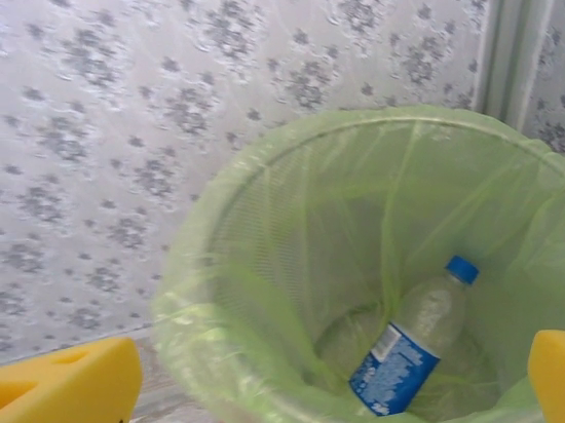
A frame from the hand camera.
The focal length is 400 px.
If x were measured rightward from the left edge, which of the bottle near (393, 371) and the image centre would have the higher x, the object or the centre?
The object.
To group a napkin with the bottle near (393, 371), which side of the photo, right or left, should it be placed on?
Right.
